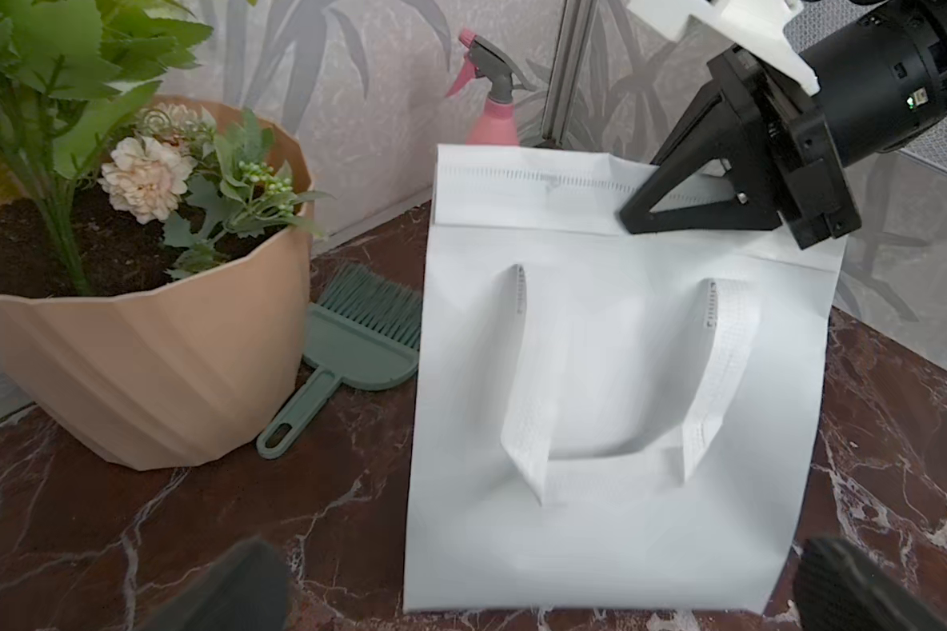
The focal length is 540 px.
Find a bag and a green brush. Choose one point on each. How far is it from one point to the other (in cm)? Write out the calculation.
Bag: pixel (625, 358), depth ~ 29.8 cm
Green brush: pixel (363, 318), depth ~ 50.4 cm
Gap across the image ~ 21.2 cm
Depth gap = 50.4 - 29.8 = 20.6 cm
Total distance = sqrt(gap across the image**2 + depth gap**2) = sqrt(21.2**2 + 20.6**2) = 29.6 cm
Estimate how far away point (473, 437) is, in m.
0.289
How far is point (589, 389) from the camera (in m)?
0.295
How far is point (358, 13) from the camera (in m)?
0.521
